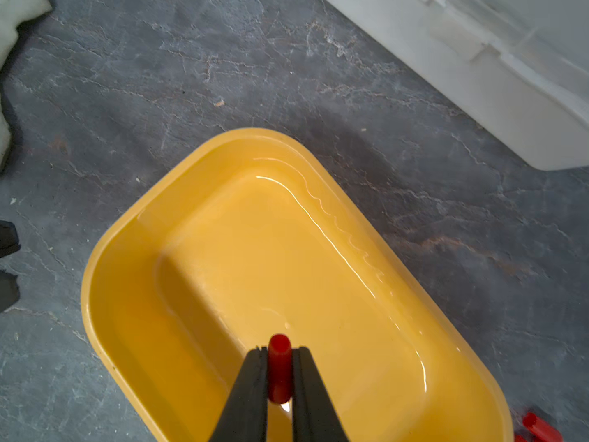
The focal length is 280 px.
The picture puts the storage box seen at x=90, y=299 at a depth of 16.1 centimetres.
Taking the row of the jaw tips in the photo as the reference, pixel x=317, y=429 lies below it.
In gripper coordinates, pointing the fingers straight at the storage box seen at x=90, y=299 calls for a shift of 11.1 centimetres left and 2.6 centimetres down.
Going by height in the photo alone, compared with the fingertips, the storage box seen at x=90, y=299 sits higher.
